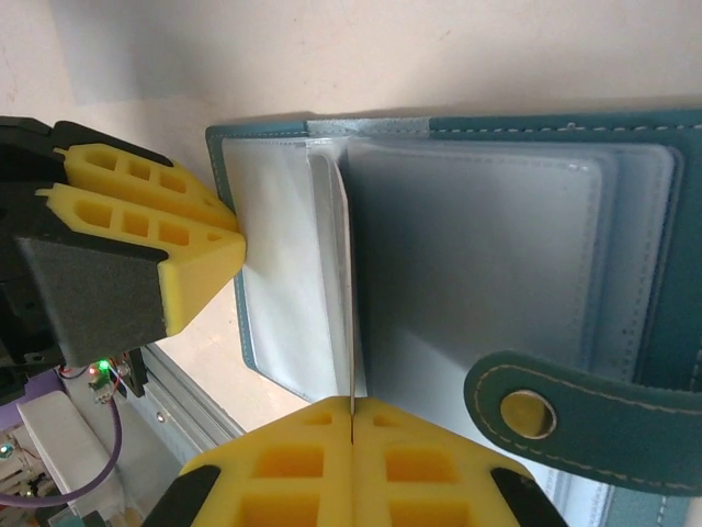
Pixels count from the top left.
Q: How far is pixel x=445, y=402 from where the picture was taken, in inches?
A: Pixel x=445, y=402 lies at roughly 4.6 in from the camera.
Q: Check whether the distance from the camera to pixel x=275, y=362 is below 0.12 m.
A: no
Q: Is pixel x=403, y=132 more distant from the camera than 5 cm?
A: yes
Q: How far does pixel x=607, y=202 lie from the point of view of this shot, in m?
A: The z-distance from the camera to pixel x=607, y=202 is 0.075 m.
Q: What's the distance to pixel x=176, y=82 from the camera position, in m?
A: Pixel x=176, y=82 sits 0.168 m from the camera.
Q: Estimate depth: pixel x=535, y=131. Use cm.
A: In this image, the depth of pixel x=535, y=131 is roughly 8.3 cm.
